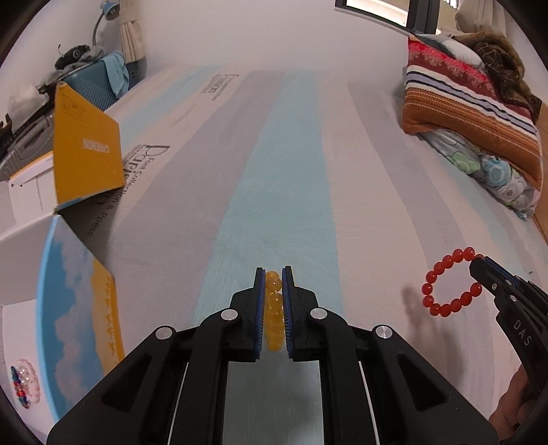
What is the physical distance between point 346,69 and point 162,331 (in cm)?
111.9

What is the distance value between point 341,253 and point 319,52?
0.962 metres

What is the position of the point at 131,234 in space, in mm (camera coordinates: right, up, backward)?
(-191, -12, -239)

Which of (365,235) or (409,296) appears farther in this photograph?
(365,235)

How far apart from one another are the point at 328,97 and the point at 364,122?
7.28 inches

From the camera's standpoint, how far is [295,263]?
236mm

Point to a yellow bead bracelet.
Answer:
[275,310]

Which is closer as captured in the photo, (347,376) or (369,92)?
(347,376)

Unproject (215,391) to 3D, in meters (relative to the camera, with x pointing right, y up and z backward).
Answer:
(-0.015, -0.043, -0.040)

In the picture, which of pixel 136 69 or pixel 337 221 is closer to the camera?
pixel 337 221

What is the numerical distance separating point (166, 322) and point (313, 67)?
1.075m

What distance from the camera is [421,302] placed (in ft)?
0.678

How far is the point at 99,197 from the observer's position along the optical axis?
279mm

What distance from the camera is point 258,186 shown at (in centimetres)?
32.1

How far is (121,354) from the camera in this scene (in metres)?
0.139

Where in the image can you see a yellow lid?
[86, 150]

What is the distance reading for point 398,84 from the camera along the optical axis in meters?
0.752

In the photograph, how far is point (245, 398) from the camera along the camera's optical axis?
5.49 inches

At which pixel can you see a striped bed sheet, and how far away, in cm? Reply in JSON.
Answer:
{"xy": [291, 153], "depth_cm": 39.2}

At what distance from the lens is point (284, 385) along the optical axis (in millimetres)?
150
